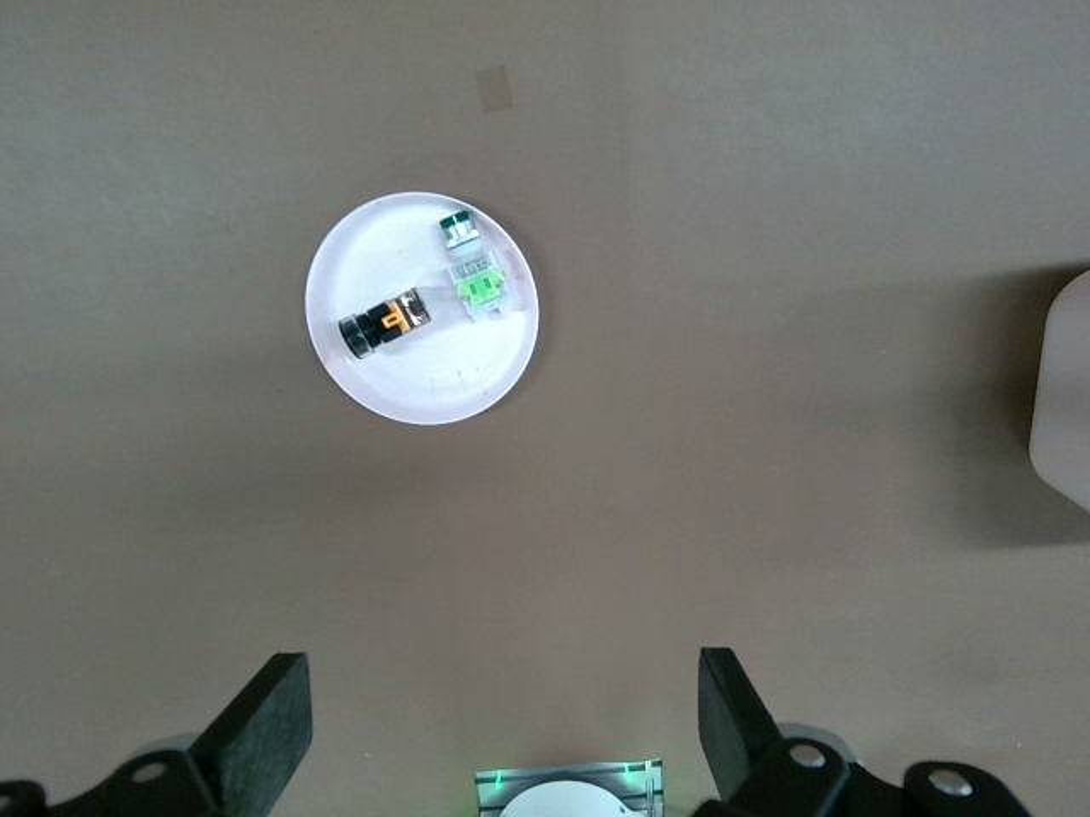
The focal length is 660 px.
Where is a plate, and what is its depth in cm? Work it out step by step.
Location: (445, 373)
Opposite edges: (305, 308), (537, 308)
Size in the image = 537 - 305 = 232 px
Physical size: about 18.5 cm
Depth = focal length * physical size / size in the image = 660 * 18.5 / 232 = 52.6 cm
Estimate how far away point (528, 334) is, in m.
0.536
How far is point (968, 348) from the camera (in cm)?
55.3
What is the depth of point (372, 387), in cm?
55.4
